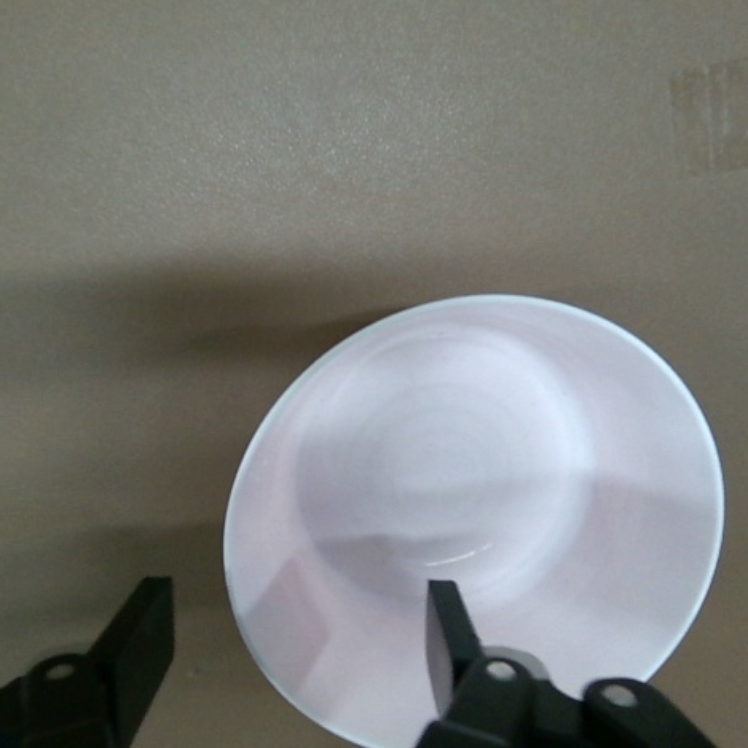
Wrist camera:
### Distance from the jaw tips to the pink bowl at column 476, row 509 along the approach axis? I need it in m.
0.026 meters forward.

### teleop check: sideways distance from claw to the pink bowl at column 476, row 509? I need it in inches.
2.1 inches right.

